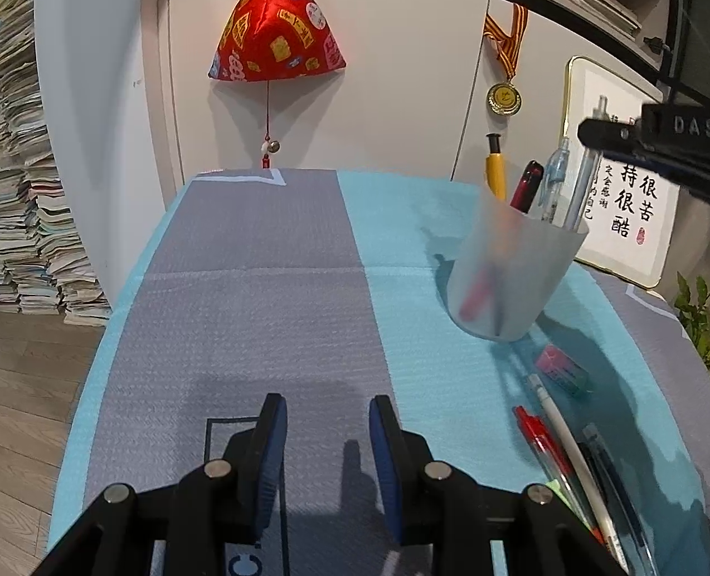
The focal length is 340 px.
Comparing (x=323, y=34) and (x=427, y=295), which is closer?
(x=427, y=295)

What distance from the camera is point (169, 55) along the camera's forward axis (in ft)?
1.342

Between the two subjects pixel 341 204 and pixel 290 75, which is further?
pixel 290 75

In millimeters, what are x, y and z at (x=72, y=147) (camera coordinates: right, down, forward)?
(-497, -272, 417)

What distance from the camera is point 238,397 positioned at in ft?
0.544

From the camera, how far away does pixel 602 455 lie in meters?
0.148

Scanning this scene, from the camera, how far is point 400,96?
51.8 centimetres

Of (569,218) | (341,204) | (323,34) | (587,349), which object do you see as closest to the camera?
(569,218)

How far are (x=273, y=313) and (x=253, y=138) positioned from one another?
45.3 centimetres

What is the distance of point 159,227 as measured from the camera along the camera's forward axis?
0.273m

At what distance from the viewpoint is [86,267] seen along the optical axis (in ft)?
2.242

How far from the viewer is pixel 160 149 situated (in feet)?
1.609

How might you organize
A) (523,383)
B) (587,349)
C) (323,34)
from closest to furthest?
(523,383) < (587,349) < (323,34)

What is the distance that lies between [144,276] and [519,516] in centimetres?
26.3

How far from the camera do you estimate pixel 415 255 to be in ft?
0.922

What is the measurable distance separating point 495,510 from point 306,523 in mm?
97

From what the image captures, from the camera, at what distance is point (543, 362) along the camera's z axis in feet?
0.667

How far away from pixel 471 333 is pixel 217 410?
16.6cm

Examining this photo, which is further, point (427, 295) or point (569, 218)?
point (427, 295)

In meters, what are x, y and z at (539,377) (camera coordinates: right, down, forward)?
(0.125, 0.057, 0.200)

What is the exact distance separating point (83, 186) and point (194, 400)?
589 millimetres

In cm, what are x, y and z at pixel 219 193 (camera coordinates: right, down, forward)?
(-13.8, -10.1, 32.7)
